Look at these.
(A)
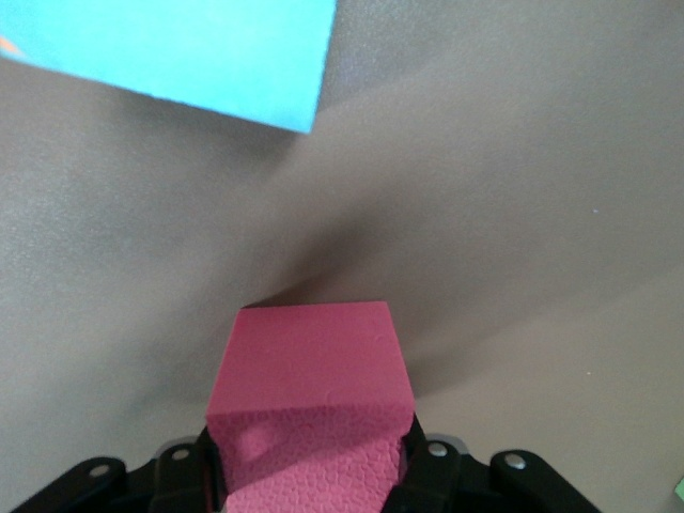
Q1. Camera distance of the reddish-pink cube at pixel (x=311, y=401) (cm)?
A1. Approximately 11.8 cm.

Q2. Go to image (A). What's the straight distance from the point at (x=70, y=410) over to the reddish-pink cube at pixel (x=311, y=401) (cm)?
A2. The distance is about 13.1 cm.

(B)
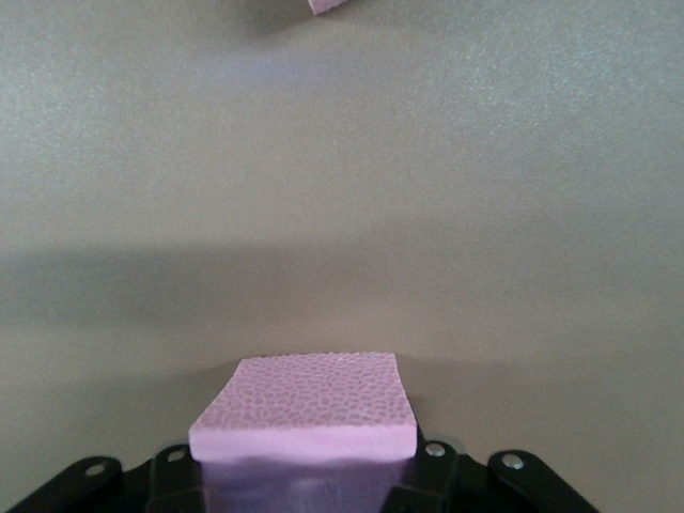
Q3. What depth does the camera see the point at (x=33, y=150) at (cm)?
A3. The depth is 15.0 cm.

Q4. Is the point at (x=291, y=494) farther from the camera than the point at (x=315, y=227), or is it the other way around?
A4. I think the point at (x=315, y=227).

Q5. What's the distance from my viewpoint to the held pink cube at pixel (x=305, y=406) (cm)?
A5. Somewhere near 11.7 cm.

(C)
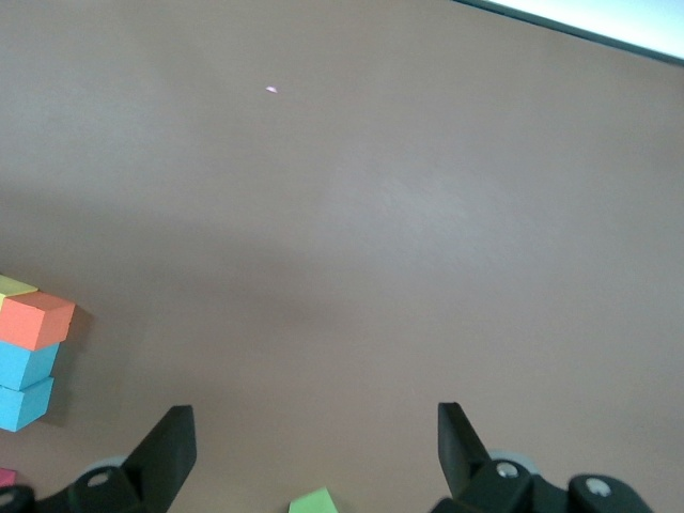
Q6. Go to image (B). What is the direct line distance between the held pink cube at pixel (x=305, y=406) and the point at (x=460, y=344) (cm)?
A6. Just about 7.1 cm.

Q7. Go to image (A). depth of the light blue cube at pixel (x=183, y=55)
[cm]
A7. Its depth is about 8.1 cm.

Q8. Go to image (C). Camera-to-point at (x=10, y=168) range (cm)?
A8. 60.3 cm from the camera.

